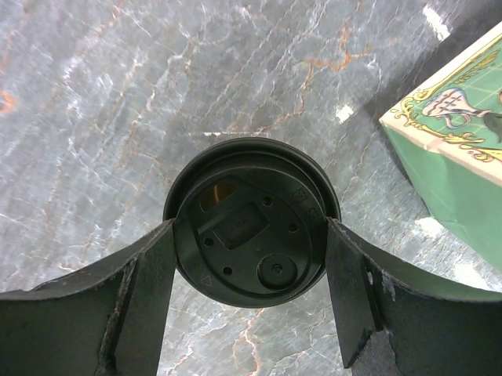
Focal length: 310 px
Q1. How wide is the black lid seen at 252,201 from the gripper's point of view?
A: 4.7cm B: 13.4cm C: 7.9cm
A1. C

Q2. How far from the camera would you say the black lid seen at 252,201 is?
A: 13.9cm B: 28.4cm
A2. A

